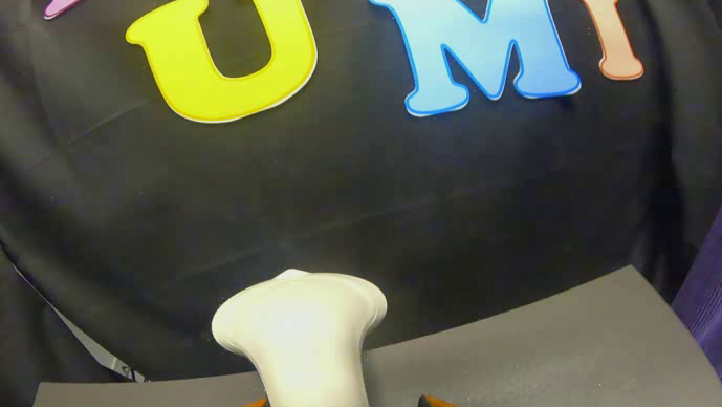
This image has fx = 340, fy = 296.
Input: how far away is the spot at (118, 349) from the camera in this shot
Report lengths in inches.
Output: That's 21.7 inches.
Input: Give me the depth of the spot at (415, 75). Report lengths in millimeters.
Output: 542 millimeters from the camera.
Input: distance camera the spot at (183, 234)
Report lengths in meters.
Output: 0.547 meters or so.
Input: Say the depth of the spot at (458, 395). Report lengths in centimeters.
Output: I'd say 14.8 centimeters.
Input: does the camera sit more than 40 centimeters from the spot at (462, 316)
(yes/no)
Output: Yes
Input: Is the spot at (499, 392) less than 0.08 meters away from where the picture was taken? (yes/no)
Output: No
